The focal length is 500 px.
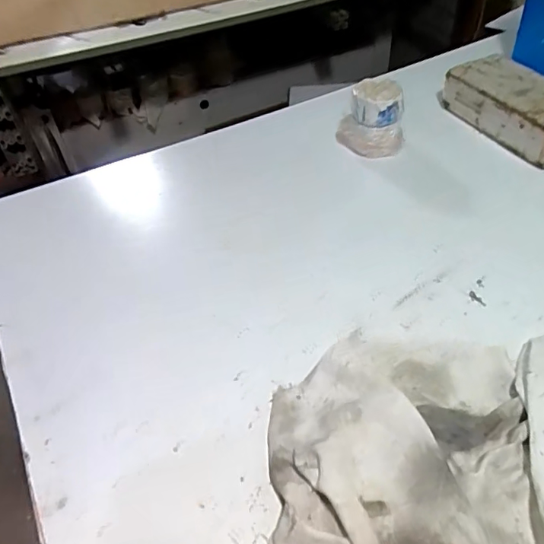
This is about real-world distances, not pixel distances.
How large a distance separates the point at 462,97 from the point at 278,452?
577 mm

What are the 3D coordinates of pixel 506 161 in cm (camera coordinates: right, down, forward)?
(32.3, -15.2, 67.6)

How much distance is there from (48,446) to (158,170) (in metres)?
0.42

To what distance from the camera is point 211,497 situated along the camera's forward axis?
40.6 cm

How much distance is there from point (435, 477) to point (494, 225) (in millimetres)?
334

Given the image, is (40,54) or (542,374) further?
(40,54)

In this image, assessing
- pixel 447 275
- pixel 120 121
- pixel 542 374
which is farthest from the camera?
pixel 120 121

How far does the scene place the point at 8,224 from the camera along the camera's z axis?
0.69 m

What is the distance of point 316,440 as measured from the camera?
1.334 ft

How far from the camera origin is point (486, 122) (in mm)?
701

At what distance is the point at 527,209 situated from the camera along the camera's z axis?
0.60 meters

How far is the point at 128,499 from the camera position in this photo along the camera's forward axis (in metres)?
0.41

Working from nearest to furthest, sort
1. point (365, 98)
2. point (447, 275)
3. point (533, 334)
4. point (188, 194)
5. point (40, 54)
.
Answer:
1. point (533, 334)
2. point (447, 275)
3. point (365, 98)
4. point (188, 194)
5. point (40, 54)

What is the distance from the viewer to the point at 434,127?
28.31 inches

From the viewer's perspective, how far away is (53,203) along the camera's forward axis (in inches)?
28.12

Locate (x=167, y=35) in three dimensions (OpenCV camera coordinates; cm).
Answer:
(-24.8, -56.0, 117.5)

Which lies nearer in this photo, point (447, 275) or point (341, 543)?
point (341, 543)

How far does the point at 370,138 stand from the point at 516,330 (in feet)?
1.03

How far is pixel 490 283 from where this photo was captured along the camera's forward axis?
53.5 cm

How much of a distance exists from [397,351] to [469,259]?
0.501 feet

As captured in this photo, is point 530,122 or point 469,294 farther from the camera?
point 530,122

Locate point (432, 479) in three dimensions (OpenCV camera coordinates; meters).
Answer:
(0.118, 0.153, 0.372)

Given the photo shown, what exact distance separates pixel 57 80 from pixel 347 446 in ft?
7.54
